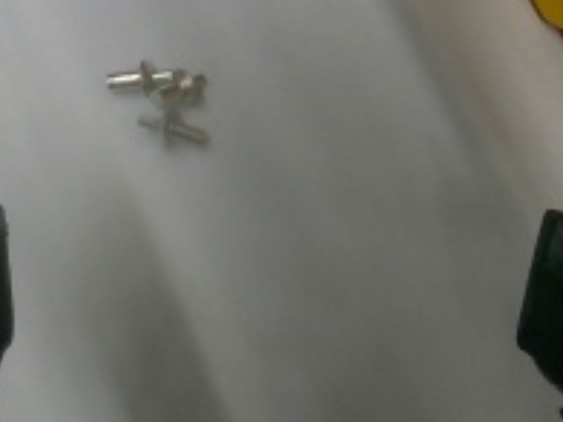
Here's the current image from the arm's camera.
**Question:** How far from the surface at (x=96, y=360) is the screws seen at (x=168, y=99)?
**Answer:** 6.8 centimeters

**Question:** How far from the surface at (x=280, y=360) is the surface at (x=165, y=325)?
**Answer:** 3.0 centimeters

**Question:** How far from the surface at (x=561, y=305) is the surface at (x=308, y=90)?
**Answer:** 9.5 centimeters

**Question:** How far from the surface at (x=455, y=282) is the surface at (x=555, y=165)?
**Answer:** 4.5 centimeters

